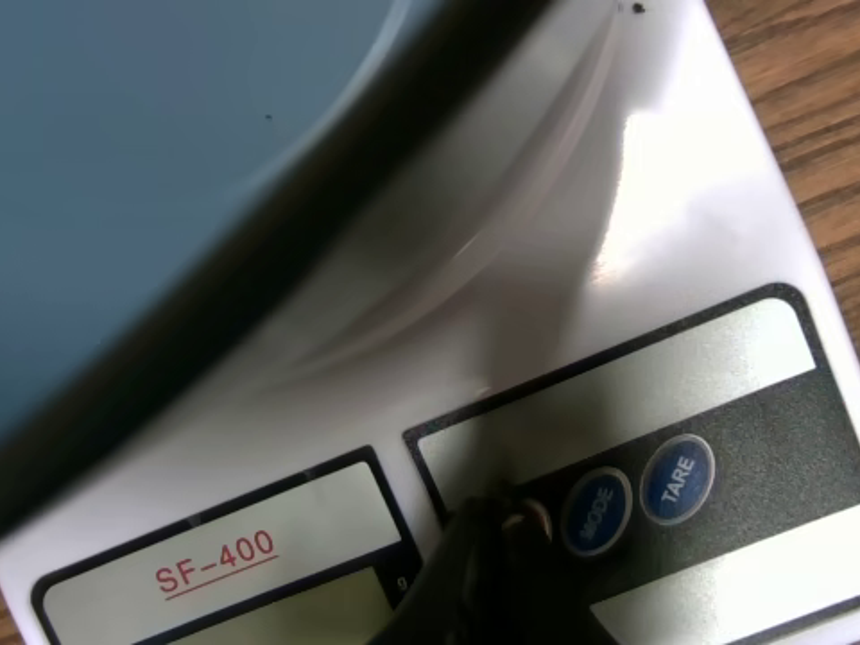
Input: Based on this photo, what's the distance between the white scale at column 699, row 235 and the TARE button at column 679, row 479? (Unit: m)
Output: Somewhere around 0.040m.
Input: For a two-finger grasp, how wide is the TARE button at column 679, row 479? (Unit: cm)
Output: Around 1.1cm, I'd say.
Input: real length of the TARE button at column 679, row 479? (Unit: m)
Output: 0.015m or so.
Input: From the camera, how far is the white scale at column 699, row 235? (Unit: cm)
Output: 9.4cm.
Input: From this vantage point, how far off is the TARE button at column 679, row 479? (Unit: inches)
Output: 3.8in from the camera.
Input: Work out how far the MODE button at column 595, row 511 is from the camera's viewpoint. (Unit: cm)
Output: That's 9.7cm.
